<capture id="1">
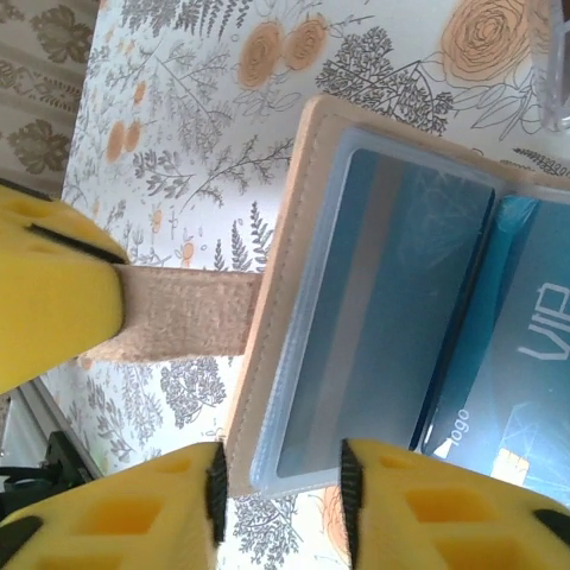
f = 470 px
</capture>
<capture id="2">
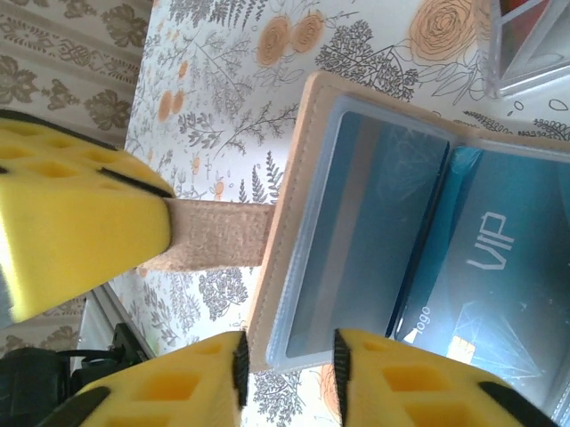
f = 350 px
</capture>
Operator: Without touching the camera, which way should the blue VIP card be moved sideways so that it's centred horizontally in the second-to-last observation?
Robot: left
